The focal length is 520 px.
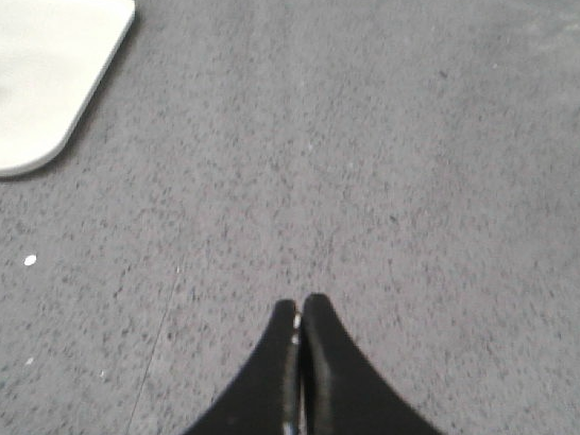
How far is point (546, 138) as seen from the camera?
398 mm

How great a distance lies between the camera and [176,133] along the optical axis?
0.361 meters

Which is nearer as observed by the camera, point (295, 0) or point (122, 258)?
point (122, 258)

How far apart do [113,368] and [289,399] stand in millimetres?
201

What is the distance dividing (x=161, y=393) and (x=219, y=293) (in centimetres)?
5.8

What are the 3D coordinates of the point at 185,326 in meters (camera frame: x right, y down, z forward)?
(-0.053, 0.055, 0.270)

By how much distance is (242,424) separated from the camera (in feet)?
0.229

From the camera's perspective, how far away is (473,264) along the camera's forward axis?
313mm

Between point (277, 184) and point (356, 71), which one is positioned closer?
point (277, 184)

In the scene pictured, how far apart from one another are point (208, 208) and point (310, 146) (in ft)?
0.295

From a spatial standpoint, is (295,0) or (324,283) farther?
(295,0)

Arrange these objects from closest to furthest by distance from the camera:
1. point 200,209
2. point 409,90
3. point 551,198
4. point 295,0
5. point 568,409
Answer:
point 568,409 < point 200,209 < point 551,198 < point 409,90 < point 295,0

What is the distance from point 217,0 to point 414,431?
0.480 meters

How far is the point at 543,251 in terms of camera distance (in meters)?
0.326

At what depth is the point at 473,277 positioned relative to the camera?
0.307 meters

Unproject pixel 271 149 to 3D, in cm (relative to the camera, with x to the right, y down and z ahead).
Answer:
(-1.3, -4.7, 36.0)

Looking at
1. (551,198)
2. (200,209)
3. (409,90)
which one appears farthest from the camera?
(409,90)

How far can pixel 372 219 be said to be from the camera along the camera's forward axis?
32.8cm

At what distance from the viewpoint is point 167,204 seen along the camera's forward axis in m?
0.320

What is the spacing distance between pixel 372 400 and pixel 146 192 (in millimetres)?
271

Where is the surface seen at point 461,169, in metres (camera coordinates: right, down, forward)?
(0.121, -0.034, 0.366)

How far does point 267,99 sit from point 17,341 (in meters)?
0.232

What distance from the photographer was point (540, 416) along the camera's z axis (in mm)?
258
